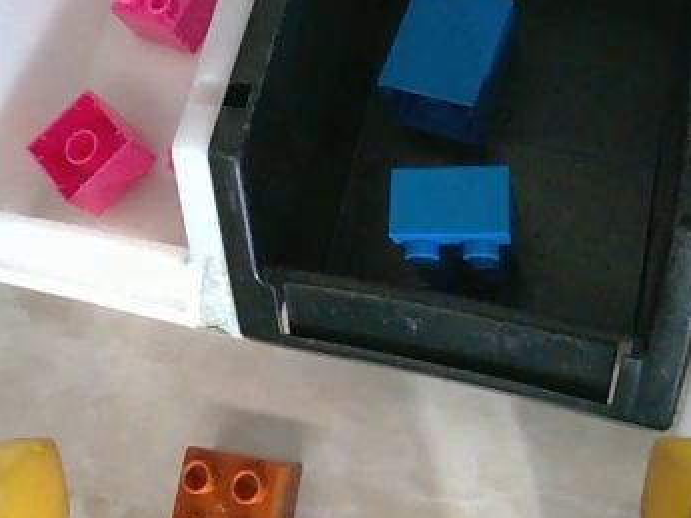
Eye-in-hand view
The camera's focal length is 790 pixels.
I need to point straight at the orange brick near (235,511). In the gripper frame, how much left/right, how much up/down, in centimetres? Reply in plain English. To line the gripper up with the orange brick near (235,511) in its own frame, it should move 3.4 centimetres left and 11.3 centimetres down.
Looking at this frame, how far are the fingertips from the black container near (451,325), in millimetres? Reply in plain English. The gap between the jaw tips and the black container near (451,325) is about 116 millimetres.
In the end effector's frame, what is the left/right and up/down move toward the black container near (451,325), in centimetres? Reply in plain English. The sideways and vertical offset from the gripper's axis to the black container near (451,325) is 2.6 centimetres right and 5.1 centimetres down.
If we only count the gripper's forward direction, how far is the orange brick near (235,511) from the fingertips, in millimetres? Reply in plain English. Along the gripper's pointing direction, the orange brick near (235,511) lies ahead of the fingertips by 95 millimetres.
